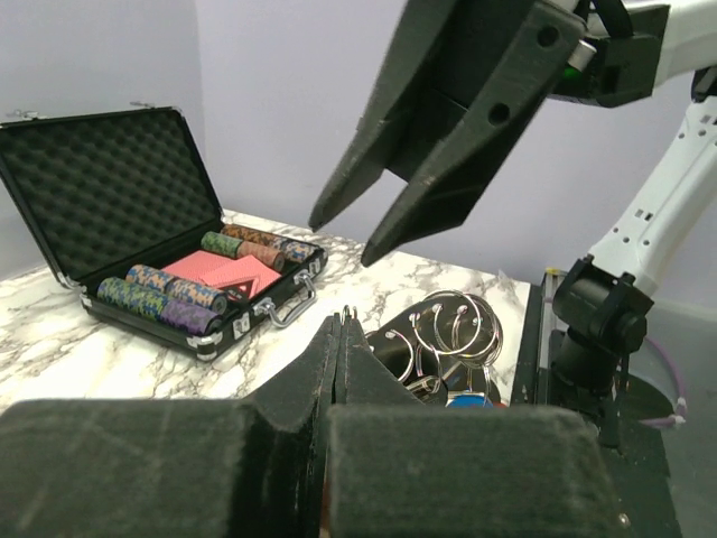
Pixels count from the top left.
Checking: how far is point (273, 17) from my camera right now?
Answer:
roughly 78.7 cm
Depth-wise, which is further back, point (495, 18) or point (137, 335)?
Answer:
point (137, 335)
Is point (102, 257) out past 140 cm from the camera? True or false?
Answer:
false
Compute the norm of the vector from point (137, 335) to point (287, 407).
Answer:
roughly 53.6 cm
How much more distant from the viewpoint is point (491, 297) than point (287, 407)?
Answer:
roughly 62.7 cm
